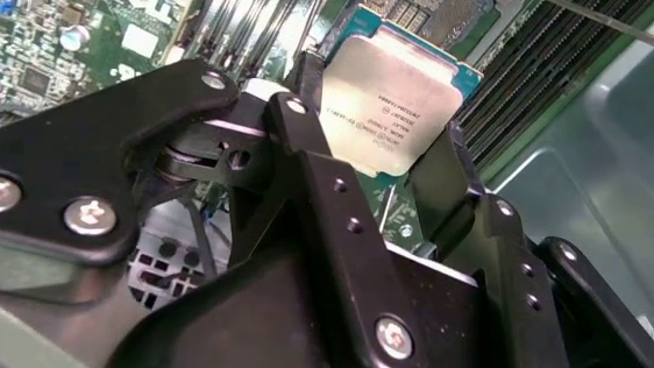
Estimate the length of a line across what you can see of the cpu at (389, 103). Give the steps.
Physical size ≈ 4.3 cm
Opposite edges: (326, 65), (439, 133)
Apparent size = sqrt((439 - 326)^2 + (133 - 65)^2) = 132 px
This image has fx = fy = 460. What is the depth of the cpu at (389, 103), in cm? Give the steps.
Distance = focal length * physical size / apparent size = 460 * 4.3 / 132 = 15.0 cm
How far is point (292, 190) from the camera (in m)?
0.087
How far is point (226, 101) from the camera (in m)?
0.103
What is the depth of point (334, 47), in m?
0.141
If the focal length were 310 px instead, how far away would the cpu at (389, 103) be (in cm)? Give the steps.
Distance = focal length * physical size / apparent size = 310 * 4.3 / 132 = 10.1 cm
